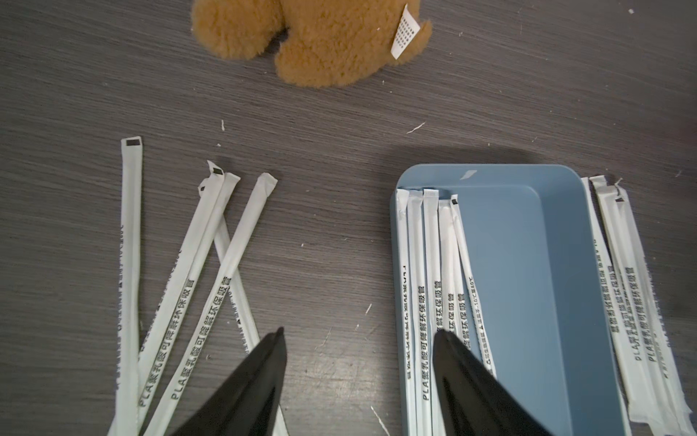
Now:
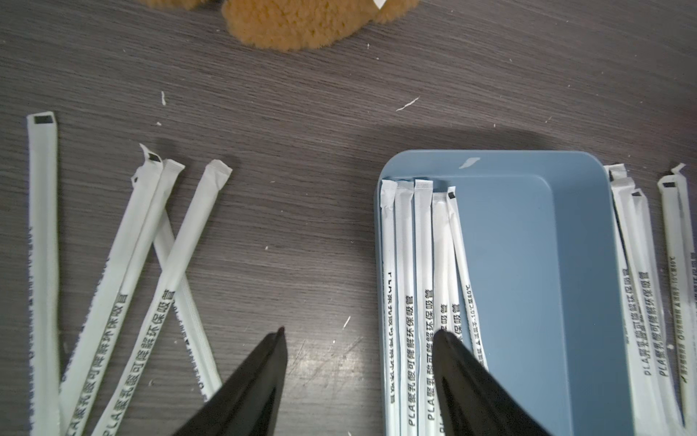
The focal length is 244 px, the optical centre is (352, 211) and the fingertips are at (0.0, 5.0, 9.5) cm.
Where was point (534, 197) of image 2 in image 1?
[524, 203]
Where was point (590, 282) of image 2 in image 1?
[577, 276]
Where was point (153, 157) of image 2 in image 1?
[216, 171]
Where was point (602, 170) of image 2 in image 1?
[579, 181]
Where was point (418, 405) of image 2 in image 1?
[431, 382]
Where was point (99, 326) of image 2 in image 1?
[170, 306]
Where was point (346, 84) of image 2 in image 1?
[365, 113]
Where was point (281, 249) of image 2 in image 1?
[314, 246]
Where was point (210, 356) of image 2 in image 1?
[256, 335]
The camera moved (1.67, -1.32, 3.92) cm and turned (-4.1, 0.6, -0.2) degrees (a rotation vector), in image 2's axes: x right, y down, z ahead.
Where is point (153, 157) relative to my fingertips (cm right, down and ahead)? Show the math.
Same point in image 1: (216, 171)
Lens distortion: small
Corrected for the turn = (216, 171) rotated by (4.1, -0.6, 0.2) degrees = (211, 152)
Shift in x = 211 - 153 = 58 px
Pixels from centre = 211 - 352 = -141 px
Depth = (focal length × move right - pixels from centre × move ahead) / shift = (244 × 1.67 - (-141) × 3.92) / 58 = (407.48 - (-552.72)) / 58 = 960.2 / 58 = 16.6 cm
Right of the camera ≈ -13.6 cm
Down from the camera ≈ -3.4 cm
From the fingertips = (right, down, depth) - fingertips = (-13.6, -3.4, 16.6) - (0.0, 5.0, 9.5) = (-13.6, -8.4, 7.1) cm
Between the fingers? no
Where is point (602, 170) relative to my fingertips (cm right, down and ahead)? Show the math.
Same point in image 1: (579, 181)
Lens distortion: small
Corrected for the turn = (579, 181) rotated by (4.1, -0.6, 0.2) degrees = (577, 164)
Shift in x = 577 - 602 = -25 px
Pixels from centre = 577 - 352 = 225 px
Depth = (focal length × move right - pixels from centre × move ahead) / shift = (244 × 1.67 - 225 × 3.92) / (-25) = (407.48 - 882) / (-25) = -474.52 / (-25) = 19.0 cm
Right of the camera ≈ 19.5 cm
Down from the camera ≈ -3.0 cm
From the fingertips = (right, down, depth) - fingertips = (19.5, -3.0, 19.0) - (0.0, 5.0, 9.5) = (19.5, -8.0, 9.5) cm
Between the fingers? no
